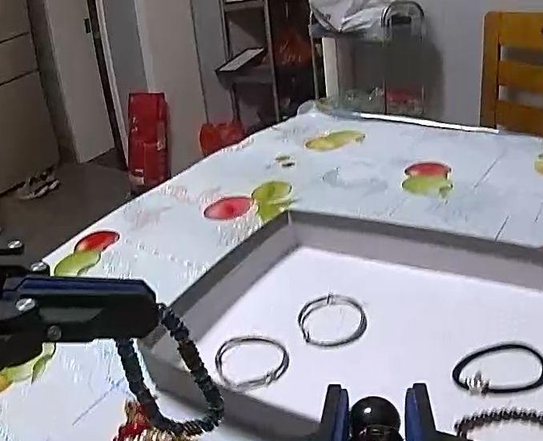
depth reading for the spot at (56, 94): 3.24 metres.
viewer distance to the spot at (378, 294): 0.36 metres.
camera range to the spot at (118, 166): 3.16 metres.
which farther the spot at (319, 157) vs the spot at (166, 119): The spot at (166, 119).
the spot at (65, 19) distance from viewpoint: 3.04 metres.
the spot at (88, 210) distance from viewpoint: 2.60 metres.
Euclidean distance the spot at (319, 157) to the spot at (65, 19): 3.15 metres.
